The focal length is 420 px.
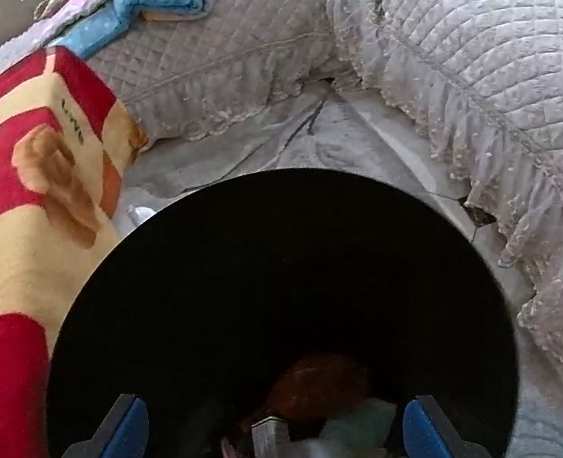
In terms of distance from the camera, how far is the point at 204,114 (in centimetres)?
106.7

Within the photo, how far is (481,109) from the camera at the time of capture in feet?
1.92

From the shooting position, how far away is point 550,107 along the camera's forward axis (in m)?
0.43

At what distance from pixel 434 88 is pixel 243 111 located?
21.40 inches

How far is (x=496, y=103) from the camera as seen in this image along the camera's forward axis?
541mm

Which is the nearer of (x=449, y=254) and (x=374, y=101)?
(x=449, y=254)

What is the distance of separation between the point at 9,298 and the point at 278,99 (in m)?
1.02

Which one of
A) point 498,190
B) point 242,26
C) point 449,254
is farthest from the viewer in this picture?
point 242,26

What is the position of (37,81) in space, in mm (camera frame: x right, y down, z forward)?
(-267, -176, 392)

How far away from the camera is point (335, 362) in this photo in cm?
30.3

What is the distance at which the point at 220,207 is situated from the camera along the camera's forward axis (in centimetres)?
22.2

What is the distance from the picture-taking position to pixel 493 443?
0.397ft

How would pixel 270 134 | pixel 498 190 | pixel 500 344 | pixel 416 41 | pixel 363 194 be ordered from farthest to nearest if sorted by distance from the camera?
pixel 270 134 > pixel 416 41 > pixel 498 190 > pixel 363 194 > pixel 500 344

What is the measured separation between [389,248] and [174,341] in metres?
0.14

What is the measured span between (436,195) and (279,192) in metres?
0.68

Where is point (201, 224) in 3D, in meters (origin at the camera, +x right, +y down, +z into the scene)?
(-0.043, -0.003, 0.223)

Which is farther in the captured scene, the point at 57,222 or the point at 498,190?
the point at 498,190

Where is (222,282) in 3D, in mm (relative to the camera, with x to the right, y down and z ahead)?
(-35, 32, 248)

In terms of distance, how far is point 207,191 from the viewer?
0.22m

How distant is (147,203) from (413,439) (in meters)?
0.95

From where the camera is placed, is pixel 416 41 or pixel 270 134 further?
pixel 270 134

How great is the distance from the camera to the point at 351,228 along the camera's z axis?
21.8 centimetres

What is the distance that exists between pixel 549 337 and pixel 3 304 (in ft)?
2.08
